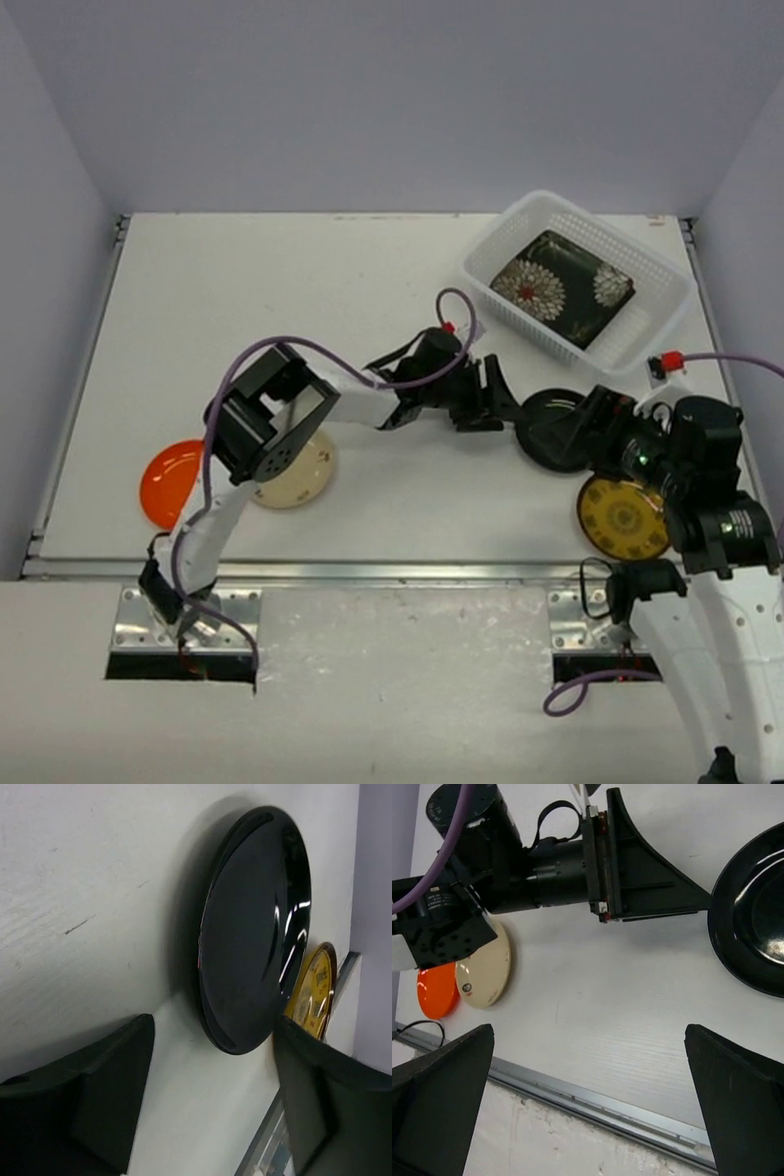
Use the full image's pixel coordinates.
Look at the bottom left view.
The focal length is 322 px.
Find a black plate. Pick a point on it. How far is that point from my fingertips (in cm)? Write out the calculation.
Where the fingertips would meet: at (211, 1021), depth ≈ 14.9 cm
Black plate: at (255, 923), depth ≈ 19.8 cm
Forward = object depth - fingertip depth = 19.8 - 14.9 = 4.9 cm
Right of the fingertips ≈ 2.5 cm
Down from the fingertips ≈ -5.4 cm
Distance = √(forward² + right² + down²) = √(4.9² + 2.5² + (-5.4)²) = 7.7 cm
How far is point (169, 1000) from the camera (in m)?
0.15
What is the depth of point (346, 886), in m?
0.40
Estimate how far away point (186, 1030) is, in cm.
16.9
